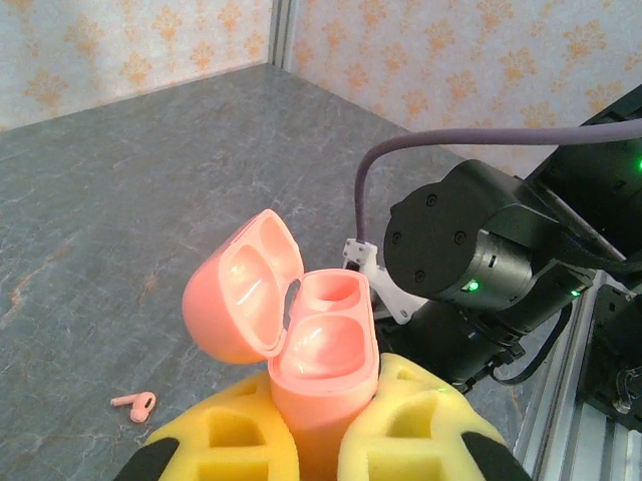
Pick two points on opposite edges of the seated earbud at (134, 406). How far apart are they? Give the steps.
Physical size ≈ 2.1 cm
Edge pixels: (132, 395), (137, 422)
Size in pixels = √((137 - 132)² + (422 - 395)²) = 27 px
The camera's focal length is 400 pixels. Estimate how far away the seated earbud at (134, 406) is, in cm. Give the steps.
Distance from the camera = focal length · physical size / size in pixels = 400 · 2.1 / 27 = 31.1 cm
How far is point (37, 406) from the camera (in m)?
0.294
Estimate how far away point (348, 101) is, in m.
0.796
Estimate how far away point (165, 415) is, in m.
0.307
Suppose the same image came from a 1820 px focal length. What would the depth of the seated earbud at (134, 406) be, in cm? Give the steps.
Distance from the camera = focal length · physical size / size in pixels = 1820 · 2.1 / 27 = 141.6 cm
